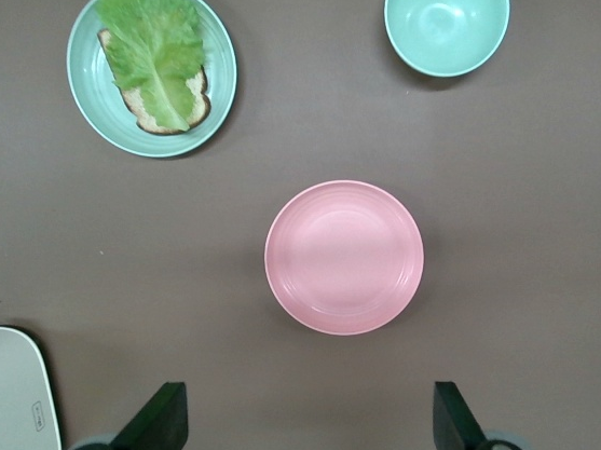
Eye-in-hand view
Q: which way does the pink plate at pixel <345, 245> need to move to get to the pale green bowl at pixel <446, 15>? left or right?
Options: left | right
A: right
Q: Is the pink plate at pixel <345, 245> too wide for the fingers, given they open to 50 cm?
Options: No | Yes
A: No
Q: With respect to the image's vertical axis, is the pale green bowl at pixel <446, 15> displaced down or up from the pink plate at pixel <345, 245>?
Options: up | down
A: up
